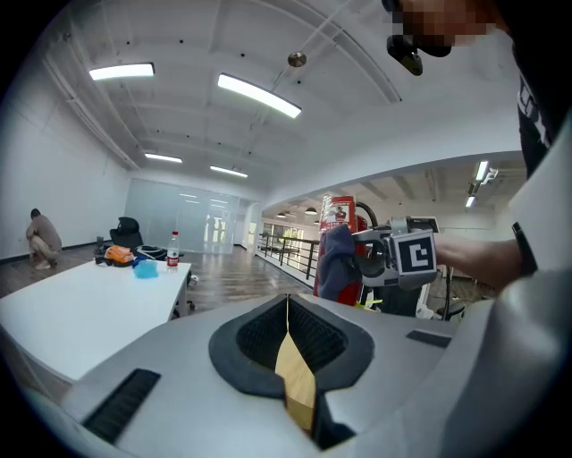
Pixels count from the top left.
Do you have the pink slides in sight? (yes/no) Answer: No
i need the depth for pixel <259, 292>
Give it in m. Round it. Answer: 2.2
Give a pixel on the extinguisher, and its distance along the optical axis in m. (Use "unknown" if it's out of view.) Answer: <338, 213>, 0.3 meters
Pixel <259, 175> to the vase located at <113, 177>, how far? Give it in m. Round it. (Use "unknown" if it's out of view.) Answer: unknown
